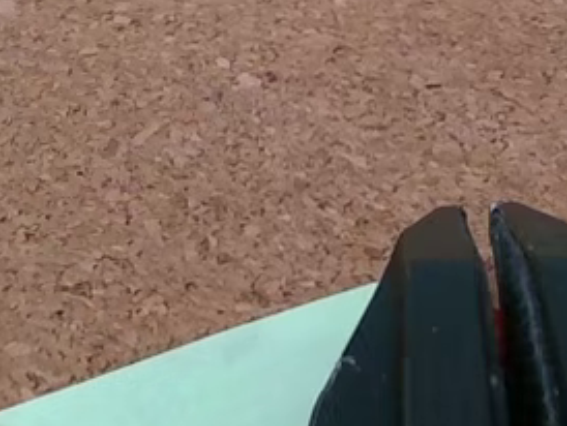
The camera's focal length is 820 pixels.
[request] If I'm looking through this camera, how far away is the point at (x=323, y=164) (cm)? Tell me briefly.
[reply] Close to 12.7cm.
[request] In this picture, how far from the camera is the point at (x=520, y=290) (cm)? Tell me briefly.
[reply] 7.8cm.
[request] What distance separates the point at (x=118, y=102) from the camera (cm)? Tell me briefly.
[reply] Maybe 14.1cm.
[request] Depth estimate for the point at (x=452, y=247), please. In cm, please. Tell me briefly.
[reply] 8.4cm.
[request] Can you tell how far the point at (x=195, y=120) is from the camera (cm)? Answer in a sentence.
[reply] It's roughly 13.6cm from the lens.
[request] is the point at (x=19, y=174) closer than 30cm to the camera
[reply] Yes
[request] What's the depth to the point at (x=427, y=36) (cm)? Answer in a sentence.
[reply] I'd estimate 14.4cm.
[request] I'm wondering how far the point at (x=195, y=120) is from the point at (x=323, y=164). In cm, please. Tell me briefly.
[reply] Just about 2.4cm.
